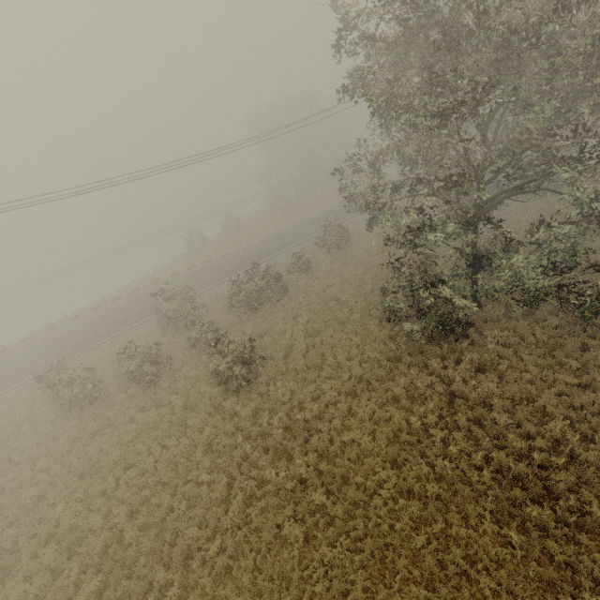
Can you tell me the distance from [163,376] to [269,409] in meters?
7.44

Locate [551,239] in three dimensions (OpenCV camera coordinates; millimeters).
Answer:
(9964, -2394, 11875)

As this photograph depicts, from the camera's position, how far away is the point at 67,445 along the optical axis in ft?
48.8

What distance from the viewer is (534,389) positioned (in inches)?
440

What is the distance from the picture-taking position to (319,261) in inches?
1053

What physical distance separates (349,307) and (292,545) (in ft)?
41.9

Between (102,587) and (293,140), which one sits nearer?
(102,587)

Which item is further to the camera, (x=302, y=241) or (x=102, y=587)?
(x=302, y=241)

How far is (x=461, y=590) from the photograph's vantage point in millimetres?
7375

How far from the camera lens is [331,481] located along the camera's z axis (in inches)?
400

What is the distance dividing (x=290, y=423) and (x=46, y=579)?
369 inches

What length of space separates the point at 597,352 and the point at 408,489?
8.90m

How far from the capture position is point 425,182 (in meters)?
12.9

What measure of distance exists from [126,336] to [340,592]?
2312cm

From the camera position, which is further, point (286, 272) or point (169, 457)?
point (286, 272)

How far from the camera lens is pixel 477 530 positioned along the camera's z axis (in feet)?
27.3

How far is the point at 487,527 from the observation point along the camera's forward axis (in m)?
8.32

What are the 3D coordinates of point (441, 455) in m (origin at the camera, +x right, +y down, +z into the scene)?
(4.84, 5.32, 10.29)

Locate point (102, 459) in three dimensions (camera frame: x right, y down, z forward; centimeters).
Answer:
(-901, 730, 1370)

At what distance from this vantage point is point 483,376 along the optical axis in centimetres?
1195

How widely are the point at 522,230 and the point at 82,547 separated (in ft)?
95.9

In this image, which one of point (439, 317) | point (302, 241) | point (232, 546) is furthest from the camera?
point (302, 241)

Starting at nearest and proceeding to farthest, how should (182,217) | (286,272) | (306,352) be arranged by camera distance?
(306,352), (286,272), (182,217)
